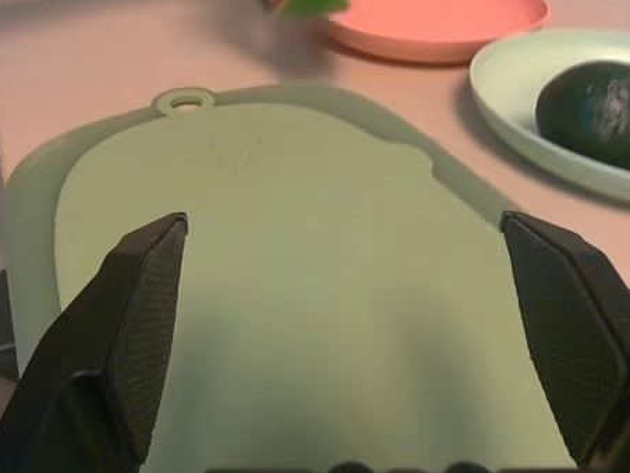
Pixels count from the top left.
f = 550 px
the surface at (498, 200) z distance from camera (cm) = 25.7
estimated depth of the surface at (304, 162) (cm) = 27.7
dist the surface at (290, 94) to the surface at (474, 216) (cm) = 14.1
measured depth of the surface at (474, 216) (cm) = 24.9
depth of the surface at (244, 214) (cm) = 24.6
nearest to cam (the surface at (273, 28)|the surface at (290, 94)) = surface at (290, 94)
